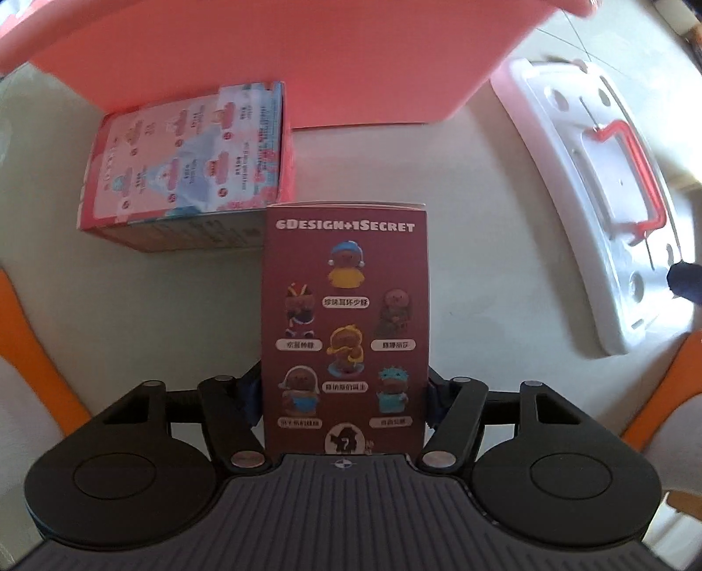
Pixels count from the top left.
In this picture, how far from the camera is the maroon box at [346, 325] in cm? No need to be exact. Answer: roughly 11 cm
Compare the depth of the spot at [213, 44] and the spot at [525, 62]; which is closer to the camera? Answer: the spot at [213, 44]
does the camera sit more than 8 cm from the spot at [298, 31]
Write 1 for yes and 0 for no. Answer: 1
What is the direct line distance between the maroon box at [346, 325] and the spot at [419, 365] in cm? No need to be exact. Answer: roughly 3 cm
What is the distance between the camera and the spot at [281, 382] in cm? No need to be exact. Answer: roughly 11 cm
